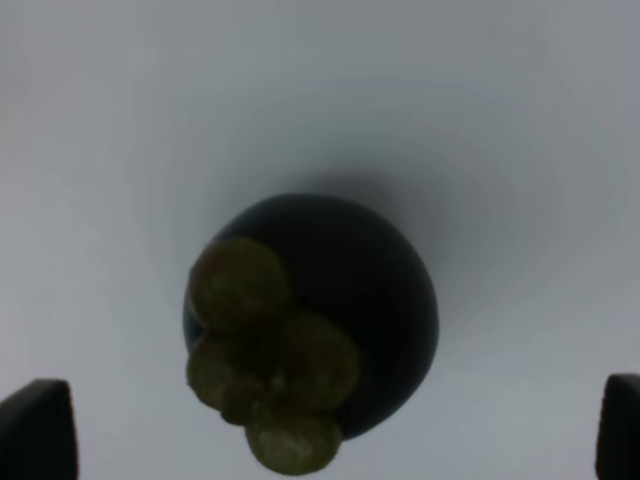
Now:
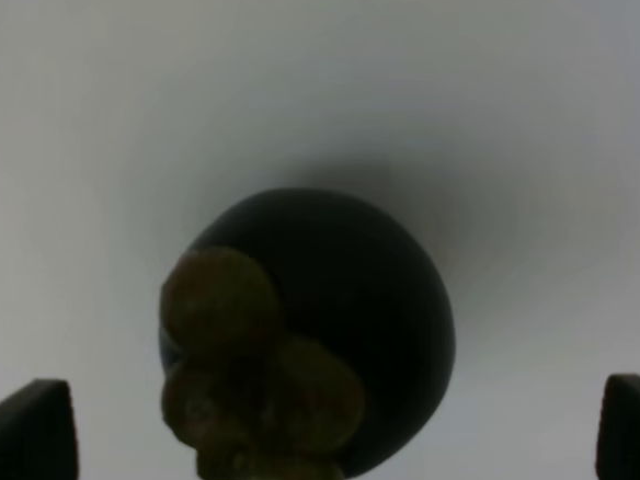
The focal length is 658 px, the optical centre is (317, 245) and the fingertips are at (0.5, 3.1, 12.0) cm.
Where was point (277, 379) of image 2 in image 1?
[287, 348]
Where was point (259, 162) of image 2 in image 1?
[271, 172]
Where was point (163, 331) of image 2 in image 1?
[190, 307]
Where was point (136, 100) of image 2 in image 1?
[165, 119]
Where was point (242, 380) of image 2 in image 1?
[257, 349]
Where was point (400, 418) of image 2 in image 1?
[390, 386]
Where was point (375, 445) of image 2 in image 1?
[368, 408]
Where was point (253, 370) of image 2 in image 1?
[266, 341]
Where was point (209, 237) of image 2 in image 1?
[230, 230]
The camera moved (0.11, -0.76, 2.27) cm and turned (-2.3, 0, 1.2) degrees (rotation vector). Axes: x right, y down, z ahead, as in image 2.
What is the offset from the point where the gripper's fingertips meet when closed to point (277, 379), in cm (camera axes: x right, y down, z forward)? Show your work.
Match in image 1: (287, 348)
Lens distortion: small
With the camera's turn undone = (287, 348) rotated by (2.3, 0, -1.2) degrees = (289, 322)
Shift in y = 322 - 379 = -57 px
Pixels from centre = 322 - 245 = 77 px
Depth = (focal length * move down - pixels from centre * move ahead) / shift = (658 * (-0.76) - 77 * 2.27) / (-57) = (-500.08 - 174.79) / (-57) = -674.87 / (-57) = 11.8 cm
Right of the camera = (x - centre x) * depth / focal length = (277 - 317) * 11.8 / 658 = -0.7 cm
Down from the camera = (y - centre y) * depth / focal length = (379 - 245) * 11.8 / 658 = 2.4 cm
From the fingertips = (right, down, depth) - fingertips = (-0.7, 2.4, 11.8) - (0.5, 3.1, 12.0) = (-1.2, -0.7, -0.2) cm
Would the fingertips close on that exact spot? yes
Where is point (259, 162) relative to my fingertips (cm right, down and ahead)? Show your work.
Match in image 1: (271, 172)
Lens distortion: small
With the camera's turn undone = (271, 172) rotated by (2.3, 0, -1.2) degrees = (269, 146)
Shift in y = 146 - 162 = -16 px
Pixels from centre = 146 - 245 = -99 px
Depth = (focal length * move down - pixels from centre * move ahead) / shift = (658 * (-0.76) - (-99) * 2.27) / (-16) = (-500.08 - (-224.73)) / (-16) = -275.35 / (-16) = 17.2 cm
Right of the camera = (x - centre x) * depth / focal length = (259 - 317) * 17.2 / 658 = -1.5 cm
Down from the camera = (y - centre y) * depth / focal length = (162 - 245) * 17.2 / 658 = -2.2 cm
From the fingertips = (right, down, depth) - fingertips = (-1.5, -2.2, 17.2) - (0.5, 3.1, 12.0) = (-2.0, -5.3, 5.2) cm
Would the fingertips close on that exact spot? no
